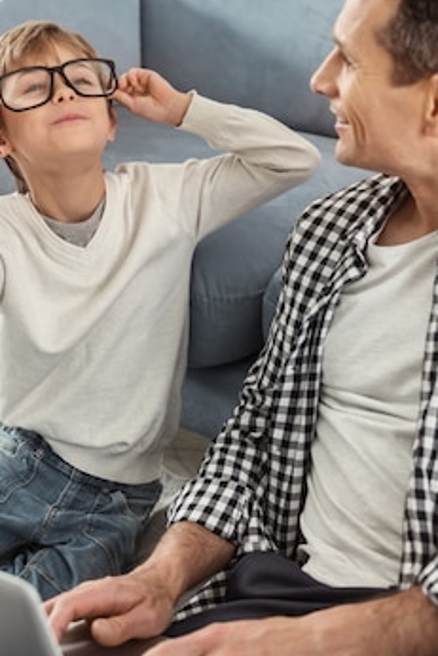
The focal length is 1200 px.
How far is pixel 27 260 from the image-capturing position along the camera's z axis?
1612 mm

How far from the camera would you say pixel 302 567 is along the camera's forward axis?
1261 mm

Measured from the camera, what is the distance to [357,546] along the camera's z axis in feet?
4.04

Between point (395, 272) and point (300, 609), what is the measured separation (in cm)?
35

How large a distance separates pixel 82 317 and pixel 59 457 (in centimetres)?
21

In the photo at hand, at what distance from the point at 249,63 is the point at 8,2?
0.51 meters

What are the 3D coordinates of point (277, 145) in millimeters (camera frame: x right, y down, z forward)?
(80, -249, 1628)

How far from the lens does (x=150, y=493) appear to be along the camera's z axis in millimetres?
1738

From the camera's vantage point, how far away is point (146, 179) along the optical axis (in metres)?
1.69

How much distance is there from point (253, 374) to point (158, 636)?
1.08 feet

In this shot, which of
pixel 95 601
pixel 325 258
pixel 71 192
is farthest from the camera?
pixel 71 192

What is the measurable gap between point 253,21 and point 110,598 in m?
1.66

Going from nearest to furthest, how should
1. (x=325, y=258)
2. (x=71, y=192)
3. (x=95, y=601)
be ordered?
(x=95, y=601)
(x=325, y=258)
(x=71, y=192)

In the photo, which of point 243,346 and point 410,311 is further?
point 243,346

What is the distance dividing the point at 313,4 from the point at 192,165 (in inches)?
34.3

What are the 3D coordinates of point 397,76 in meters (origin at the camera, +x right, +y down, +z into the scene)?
(0.17, -0.24, 1.16)

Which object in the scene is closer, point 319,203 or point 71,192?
point 319,203

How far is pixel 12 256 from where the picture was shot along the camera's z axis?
160 cm

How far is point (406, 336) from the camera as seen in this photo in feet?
4.06

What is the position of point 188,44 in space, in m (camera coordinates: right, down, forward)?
(-0.07, -0.62, 2.58)

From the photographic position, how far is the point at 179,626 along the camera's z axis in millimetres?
1196

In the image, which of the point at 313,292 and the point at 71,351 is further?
the point at 71,351

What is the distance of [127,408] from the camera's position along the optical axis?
5.47 feet
